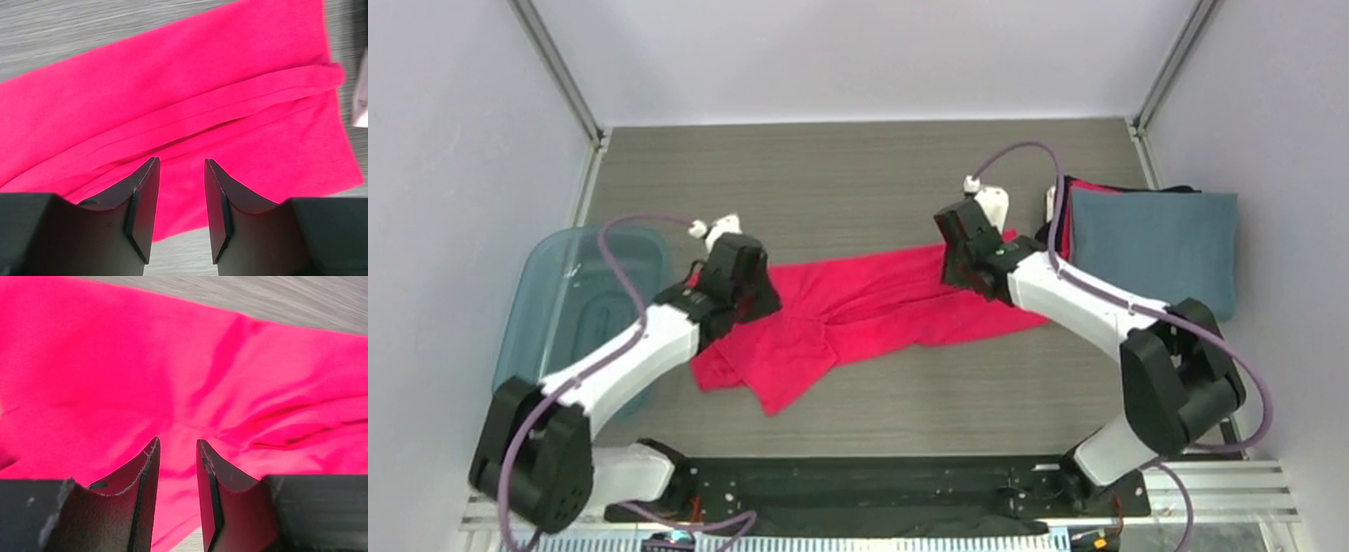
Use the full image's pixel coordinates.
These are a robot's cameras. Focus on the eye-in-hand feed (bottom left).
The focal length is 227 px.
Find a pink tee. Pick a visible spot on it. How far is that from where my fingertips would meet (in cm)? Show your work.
Where the fingertips would meet: pixel (179, 443), depth ≈ 14.9 cm
Pink tee: pixel (114, 362), depth ≈ 19.4 cm
Forward = object depth - fingertip depth = 19.4 - 14.9 = 4.5 cm
Right of the fingertips ≈ -5.7 cm
Down from the fingertips ≈ -6.4 cm
Distance = √(forward² + right² + down²) = √(4.5² + (-5.7)² + (-6.4)²) = 9.7 cm
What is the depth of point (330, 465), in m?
0.30
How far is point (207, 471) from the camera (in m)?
0.09
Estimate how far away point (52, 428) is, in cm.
18.3
